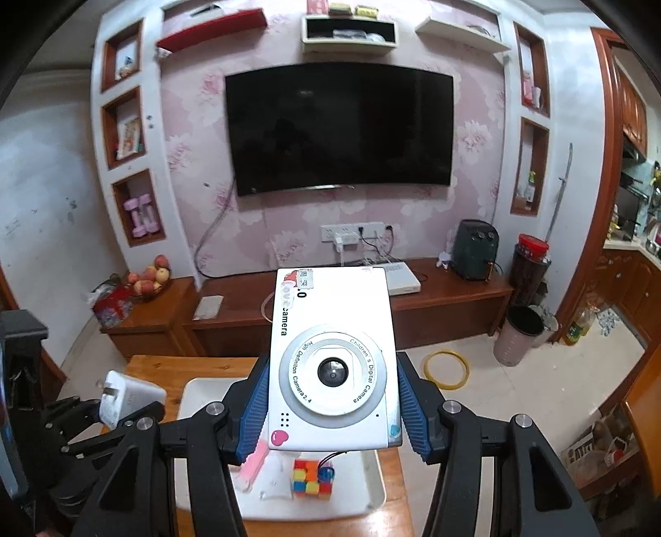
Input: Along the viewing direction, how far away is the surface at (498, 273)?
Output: roughly 1296 millimeters
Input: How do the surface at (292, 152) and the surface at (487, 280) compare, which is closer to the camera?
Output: the surface at (292, 152)
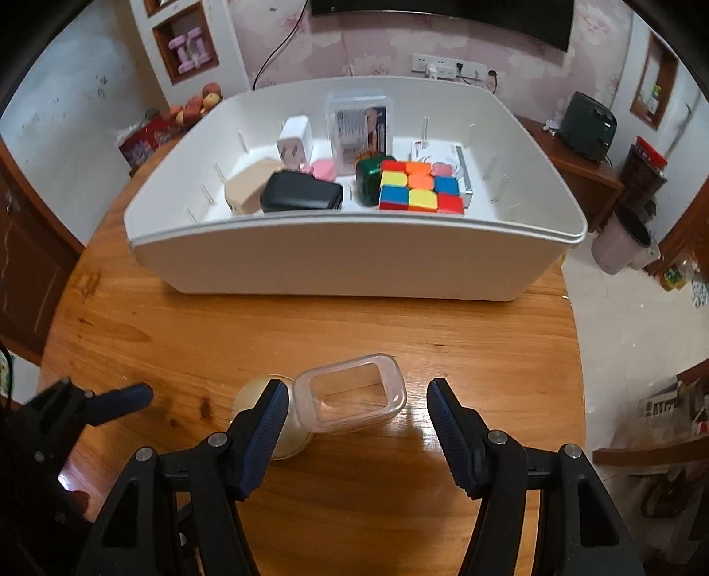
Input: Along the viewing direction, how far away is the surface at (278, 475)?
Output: roughly 143 millimeters
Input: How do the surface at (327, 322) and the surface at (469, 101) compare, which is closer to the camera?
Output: the surface at (327, 322)
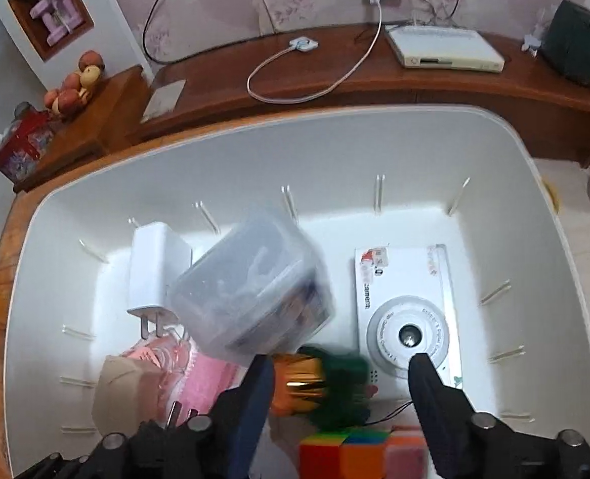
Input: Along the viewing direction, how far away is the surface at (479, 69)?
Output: roughly 694 millimeters
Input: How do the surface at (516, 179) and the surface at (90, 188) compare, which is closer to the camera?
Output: the surface at (516, 179)
